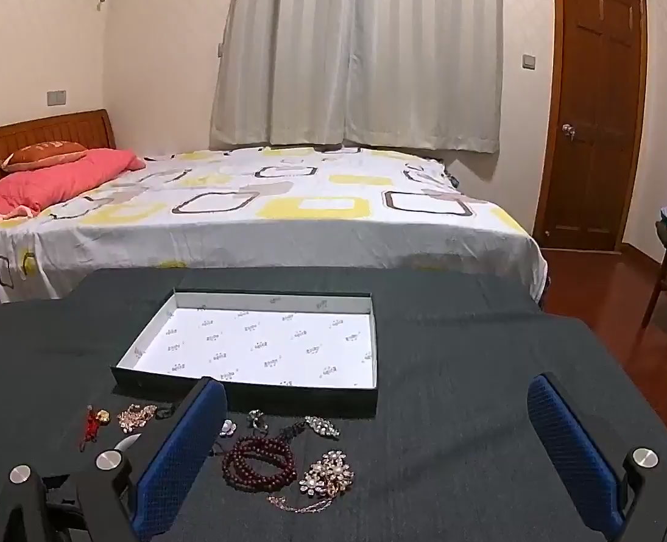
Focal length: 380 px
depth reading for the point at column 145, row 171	1.64 m
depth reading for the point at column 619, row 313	1.49 m
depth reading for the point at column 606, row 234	2.18 m
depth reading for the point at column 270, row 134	2.05 m
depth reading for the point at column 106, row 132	2.07 m
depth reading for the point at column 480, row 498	0.27 m
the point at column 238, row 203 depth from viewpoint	0.96 m
